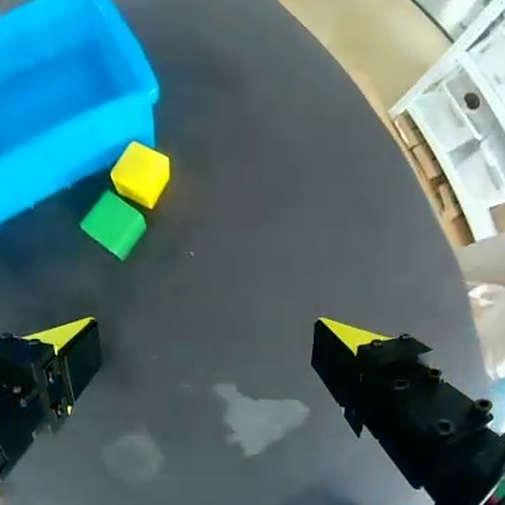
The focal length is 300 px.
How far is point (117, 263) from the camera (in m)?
0.194
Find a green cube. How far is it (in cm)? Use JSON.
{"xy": [113, 225], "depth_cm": 17.8}
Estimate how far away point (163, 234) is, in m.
0.203
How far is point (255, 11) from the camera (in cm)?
28.3
